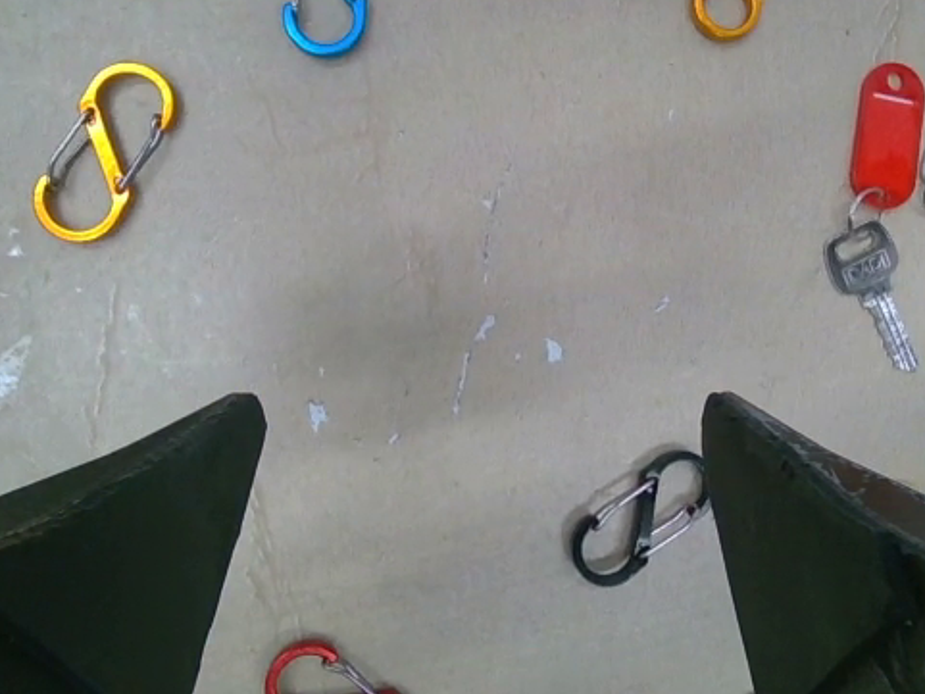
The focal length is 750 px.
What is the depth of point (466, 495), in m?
0.22
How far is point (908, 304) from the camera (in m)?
0.25
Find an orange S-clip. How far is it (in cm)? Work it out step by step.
Location: (91, 120)
Opposite edges: (58, 237), (149, 68)
Size in the image = √((149 − 58)² + (237 − 68)²) = 192 px
True size ≈ 5.1 cm
Depth = focal length × true size / size in the image = 750 × 5.1 / 192 = 19.9 cm
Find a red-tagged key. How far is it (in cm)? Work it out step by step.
Location: (893, 95)
Opposite edges: (879, 208), (897, 63)
Size in the image = √((897 − 879)² + (208 − 63)²) = 146 px
True size ≈ 4.9 cm
Depth = focal length × true size / size in the image = 750 × 4.9 / 146 = 25.2 cm
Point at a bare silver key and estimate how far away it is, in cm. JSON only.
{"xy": [860, 258], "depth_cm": 24.2}
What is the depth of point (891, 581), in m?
0.07
